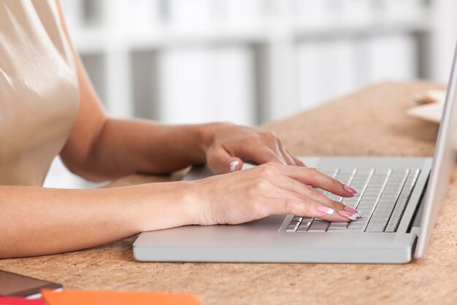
The laptop keyboard has a depth from the camera of 1.3 metres.
